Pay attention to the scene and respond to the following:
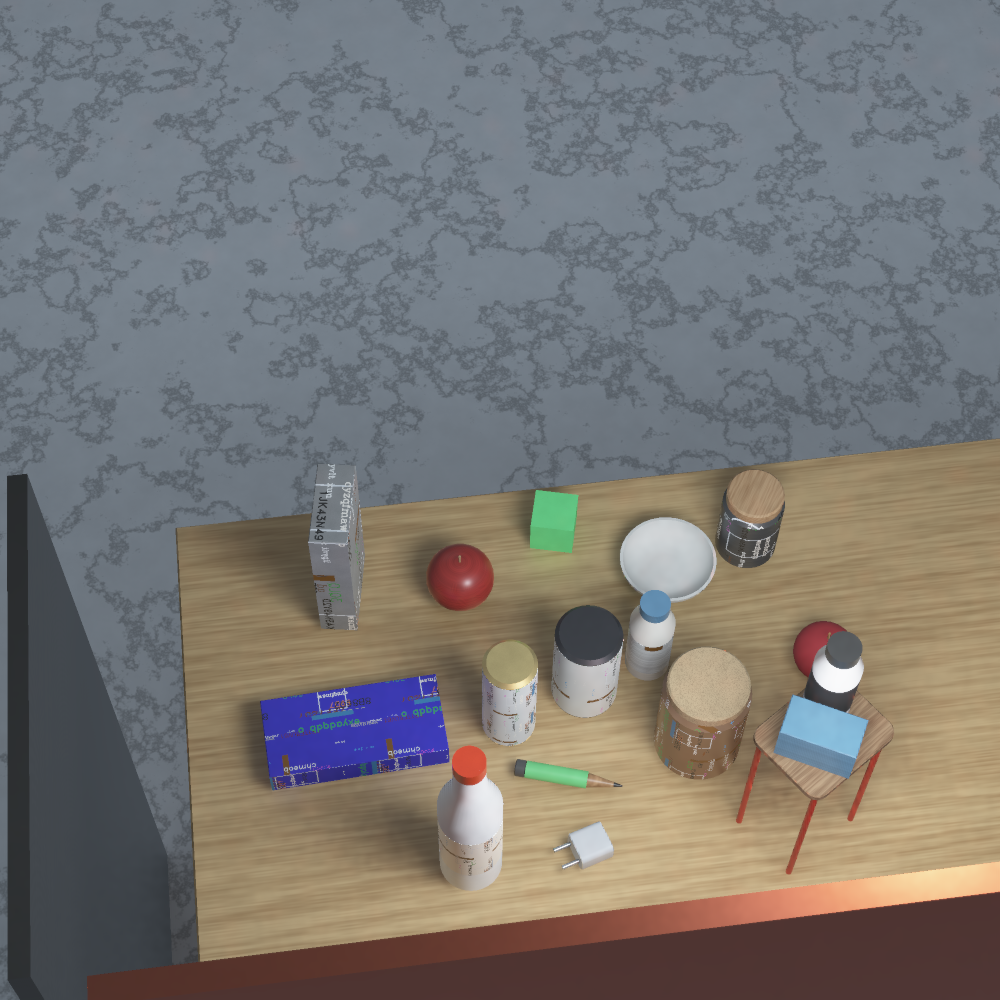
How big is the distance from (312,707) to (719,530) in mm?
459

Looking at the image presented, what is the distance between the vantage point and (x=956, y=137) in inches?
141.81

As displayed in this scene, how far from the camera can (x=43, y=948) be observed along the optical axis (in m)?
1.79

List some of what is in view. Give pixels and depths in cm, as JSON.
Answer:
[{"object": "bottle", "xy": [470, 823], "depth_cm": 175.0}, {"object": "box", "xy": [354, 732], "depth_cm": 192.9}]

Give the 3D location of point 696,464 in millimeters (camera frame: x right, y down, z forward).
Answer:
(322, -58, 3223)

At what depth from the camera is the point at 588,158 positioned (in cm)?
357.0

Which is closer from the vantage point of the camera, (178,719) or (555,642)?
(555,642)

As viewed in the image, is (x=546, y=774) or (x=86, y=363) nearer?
(x=546, y=774)

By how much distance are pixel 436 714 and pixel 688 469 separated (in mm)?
1356

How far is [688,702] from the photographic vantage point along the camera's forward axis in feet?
6.03

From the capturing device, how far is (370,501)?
3181 millimetres

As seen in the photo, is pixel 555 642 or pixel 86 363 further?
pixel 86 363

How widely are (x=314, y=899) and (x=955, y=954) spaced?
69.8 cm

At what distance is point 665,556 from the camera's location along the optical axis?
2.07 metres

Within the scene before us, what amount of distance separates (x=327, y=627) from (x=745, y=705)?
1.473 ft

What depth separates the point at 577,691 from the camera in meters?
1.92

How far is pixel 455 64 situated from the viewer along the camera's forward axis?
3690 millimetres

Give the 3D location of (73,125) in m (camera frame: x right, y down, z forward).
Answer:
(-0.781, -0.686, 3.604)
